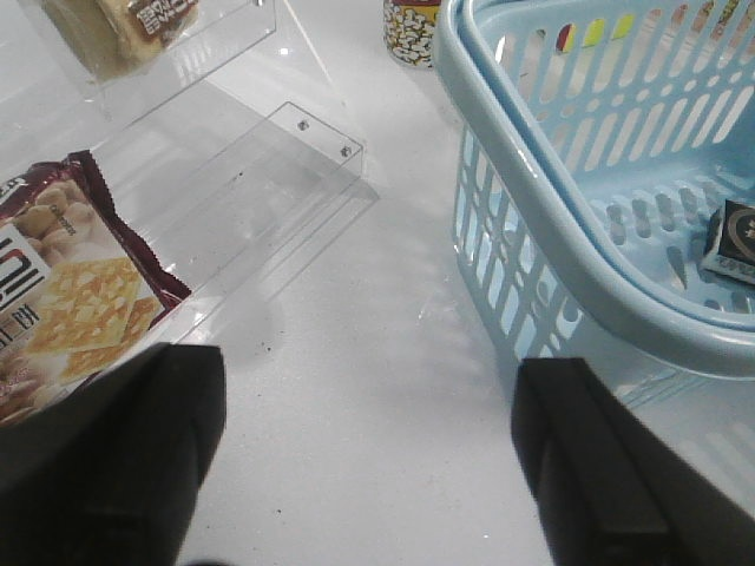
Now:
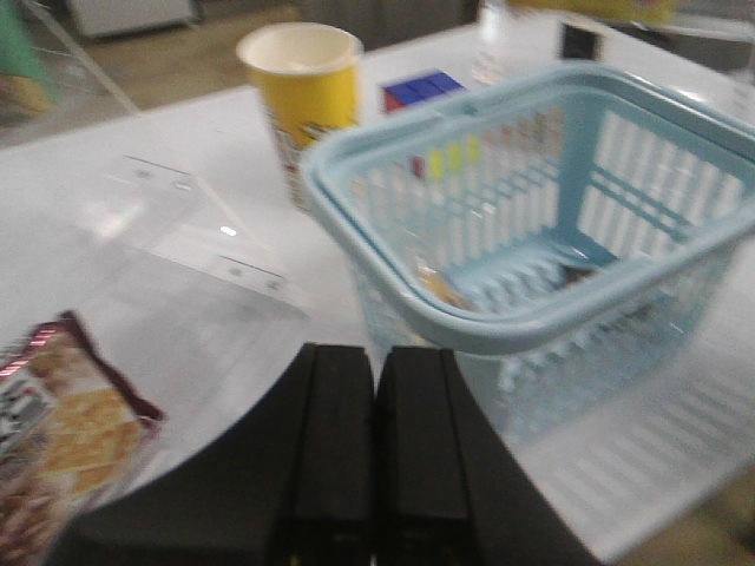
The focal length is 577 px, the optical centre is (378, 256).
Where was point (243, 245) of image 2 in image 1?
[318, 92]
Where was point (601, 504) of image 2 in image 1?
hidden
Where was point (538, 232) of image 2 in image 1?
[698, 147]
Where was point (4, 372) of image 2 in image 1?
out of view
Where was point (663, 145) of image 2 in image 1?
out of view
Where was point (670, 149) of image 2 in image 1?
out of view
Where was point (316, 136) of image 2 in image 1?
out of view
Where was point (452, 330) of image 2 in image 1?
[659, 327]
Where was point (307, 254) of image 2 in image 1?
[391, 117]
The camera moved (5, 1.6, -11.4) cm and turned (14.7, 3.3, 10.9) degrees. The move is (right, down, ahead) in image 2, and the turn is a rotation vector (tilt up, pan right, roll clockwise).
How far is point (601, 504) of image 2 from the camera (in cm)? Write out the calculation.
Same point in image 1: hidden, so can't triangulate
Depth by eye ≈ 41.5 cm
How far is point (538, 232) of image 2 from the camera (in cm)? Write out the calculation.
Same point in image 1: (698, 147)
Lens distortion: small
Corrected for the turn = (698, 147) rotated by (-14.7, -3.3, -10.9) degrees = (637, 244)
Shift in x = 637 - 538 = 99 px
Pixels from centre = 637 - 378 = 259 px
Depth = (focal length · move right - pixels from centre · move ahead) / shift = (577 · 5 - 259 · (-11.4)) / 99 = (2885 - (-2952.6)) / 99 = 5837.6 / 99 = 59.0 cm
